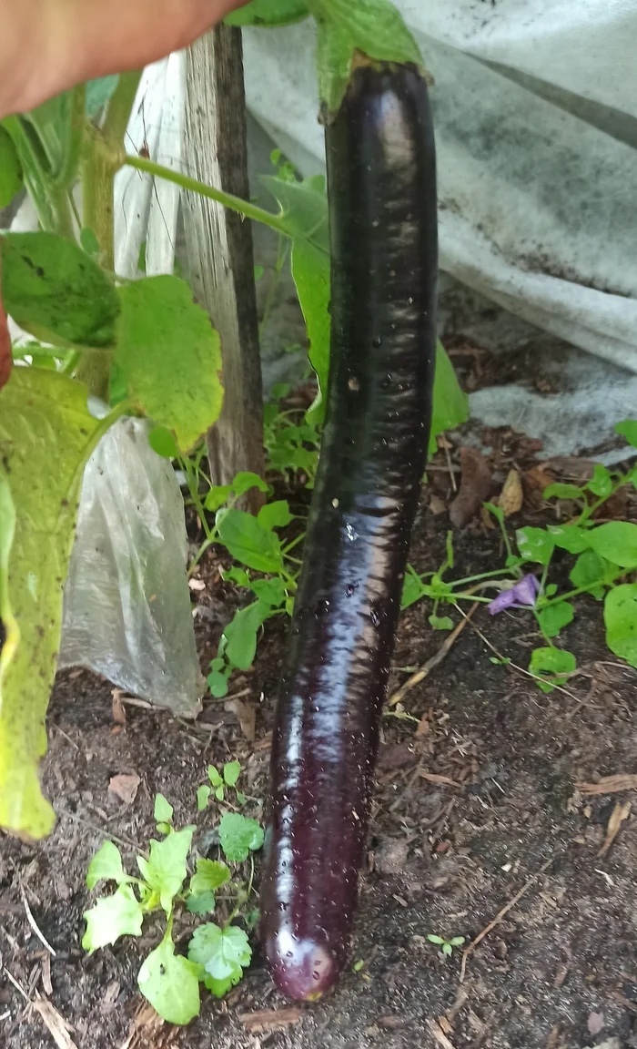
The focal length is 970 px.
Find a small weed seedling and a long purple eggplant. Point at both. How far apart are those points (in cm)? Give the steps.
Small weed seedling: pixel (178, 894), depth: about 43.4 cm
Long purple eggplant: pixel (355, 522), depth: about 42.4 cm
Difference across the image: about 18.4 cm
Depth difference = 43.4 - 42.4 = 1.0 cm
Distance = sqrt(difference across the image^2 + depth difference^2) = sqrt(18.4^2 + 1.0^2) = 18.4 cm
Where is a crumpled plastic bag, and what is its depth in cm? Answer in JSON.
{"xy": [132, 576], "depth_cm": 45.0}
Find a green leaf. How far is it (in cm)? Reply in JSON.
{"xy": [309, 266], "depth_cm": 41.7}
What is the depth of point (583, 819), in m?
0.454
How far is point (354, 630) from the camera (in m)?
0.421
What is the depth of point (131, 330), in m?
0.348
